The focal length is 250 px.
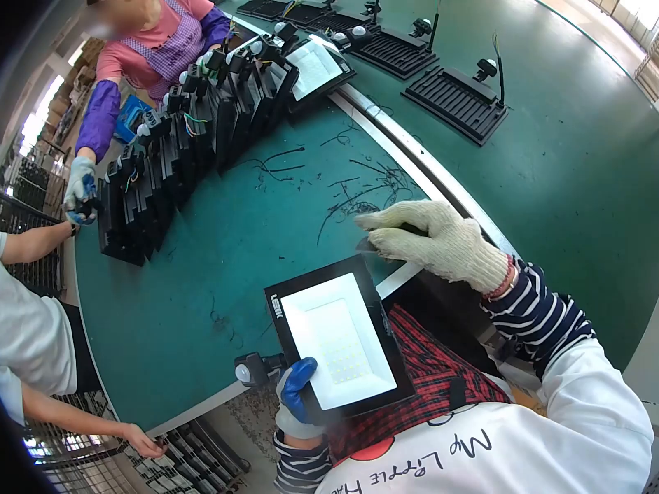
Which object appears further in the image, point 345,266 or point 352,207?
point 352,207

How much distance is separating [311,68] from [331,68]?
4.6 cm

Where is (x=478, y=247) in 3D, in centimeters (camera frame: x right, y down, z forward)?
(15.3, 0.1, 23.0)

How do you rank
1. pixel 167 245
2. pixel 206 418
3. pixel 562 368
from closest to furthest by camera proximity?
pixel 562 368 → pixel 167 245 → pixel 206 418

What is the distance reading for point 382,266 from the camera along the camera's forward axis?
330 millimetres

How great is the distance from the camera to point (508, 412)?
176 millimetres

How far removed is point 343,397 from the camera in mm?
262

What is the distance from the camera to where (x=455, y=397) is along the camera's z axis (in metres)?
0.278

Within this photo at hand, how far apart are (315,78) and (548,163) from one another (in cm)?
47.1

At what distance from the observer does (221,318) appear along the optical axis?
37.4 centimetres

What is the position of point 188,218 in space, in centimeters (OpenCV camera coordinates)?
(-27.6, -5.3, 43.7)

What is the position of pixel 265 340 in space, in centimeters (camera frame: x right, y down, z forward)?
(-9.8, 13.9, 35.3)

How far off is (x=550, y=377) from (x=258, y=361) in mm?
358

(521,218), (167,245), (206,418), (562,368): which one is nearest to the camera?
(562,368)

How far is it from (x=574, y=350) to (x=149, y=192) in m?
0.669

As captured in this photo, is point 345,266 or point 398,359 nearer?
point 398,359

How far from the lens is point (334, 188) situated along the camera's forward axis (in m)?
0.383

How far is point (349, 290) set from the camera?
12.01 inches

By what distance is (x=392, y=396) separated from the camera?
0.252 meters

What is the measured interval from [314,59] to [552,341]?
608 mm

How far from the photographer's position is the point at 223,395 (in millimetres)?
349

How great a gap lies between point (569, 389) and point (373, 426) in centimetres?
28.4

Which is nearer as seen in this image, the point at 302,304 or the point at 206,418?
the point at 302,304
